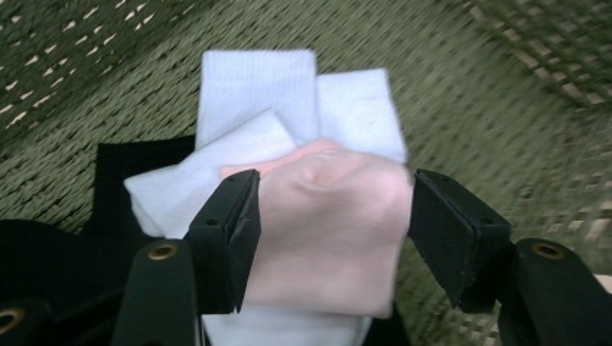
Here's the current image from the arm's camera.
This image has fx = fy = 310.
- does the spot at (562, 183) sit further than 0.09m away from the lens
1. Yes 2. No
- 1. Yes
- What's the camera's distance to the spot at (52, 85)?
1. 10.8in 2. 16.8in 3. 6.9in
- 3. 6.9in
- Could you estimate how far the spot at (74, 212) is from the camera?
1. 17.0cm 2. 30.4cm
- 1. 17.0cm
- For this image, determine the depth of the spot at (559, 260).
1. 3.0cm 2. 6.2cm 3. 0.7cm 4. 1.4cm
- 2. 6.2cm
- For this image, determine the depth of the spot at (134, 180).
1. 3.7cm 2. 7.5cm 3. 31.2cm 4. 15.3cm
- 4. 15.3cm
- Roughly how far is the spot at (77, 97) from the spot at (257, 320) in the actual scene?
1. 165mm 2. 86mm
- 1. 165mm
